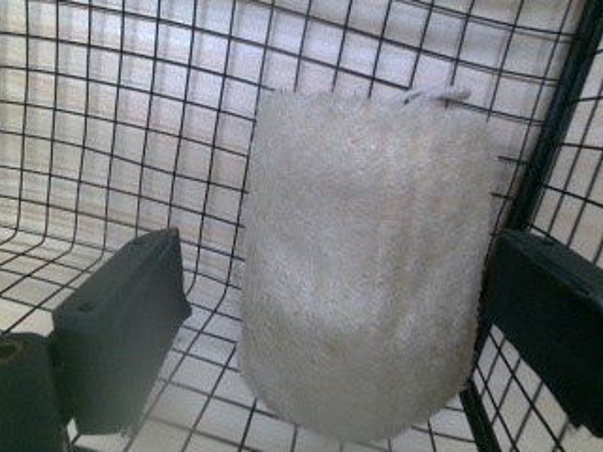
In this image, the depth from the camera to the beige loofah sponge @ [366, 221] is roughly 8.6 centimeters.
